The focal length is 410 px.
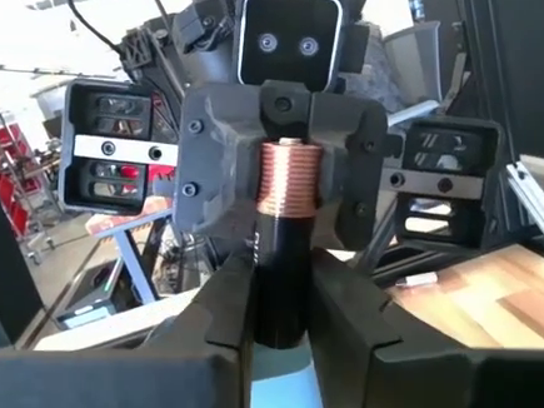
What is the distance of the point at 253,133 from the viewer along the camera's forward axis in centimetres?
10.2

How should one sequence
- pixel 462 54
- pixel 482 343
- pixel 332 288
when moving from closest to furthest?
pixel 332 288, pixel 482 343, pixel 462 54

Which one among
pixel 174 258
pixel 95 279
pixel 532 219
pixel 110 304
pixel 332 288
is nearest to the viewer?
pixel 332 288

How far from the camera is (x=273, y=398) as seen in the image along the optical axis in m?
0.350

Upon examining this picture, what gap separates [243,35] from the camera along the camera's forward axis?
0.179 meters

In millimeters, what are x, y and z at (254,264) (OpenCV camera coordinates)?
(-4, 14, 94)

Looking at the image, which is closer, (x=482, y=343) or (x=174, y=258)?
(x=482, y=343)

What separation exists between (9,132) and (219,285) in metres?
5.990

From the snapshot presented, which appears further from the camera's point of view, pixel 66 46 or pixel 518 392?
pixel 66 46

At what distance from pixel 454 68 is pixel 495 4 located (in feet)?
0.254

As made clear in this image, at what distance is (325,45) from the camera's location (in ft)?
0.595

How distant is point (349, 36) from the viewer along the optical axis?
183mm

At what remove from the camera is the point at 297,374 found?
1.116 feet

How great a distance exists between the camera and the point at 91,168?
0.573 ft

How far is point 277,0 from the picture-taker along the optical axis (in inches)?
6.87

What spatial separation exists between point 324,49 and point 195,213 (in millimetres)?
96

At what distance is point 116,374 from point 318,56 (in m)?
0.172

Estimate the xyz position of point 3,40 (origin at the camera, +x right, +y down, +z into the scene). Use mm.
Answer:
(-3015, -1832, 4297)

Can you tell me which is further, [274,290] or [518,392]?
[274,290]

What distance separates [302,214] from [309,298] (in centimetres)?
1.9

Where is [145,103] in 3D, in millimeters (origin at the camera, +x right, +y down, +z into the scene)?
(-55, -44, 174)

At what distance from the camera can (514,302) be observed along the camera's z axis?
461 millimetres

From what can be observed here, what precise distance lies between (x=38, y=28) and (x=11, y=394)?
17.761 ft
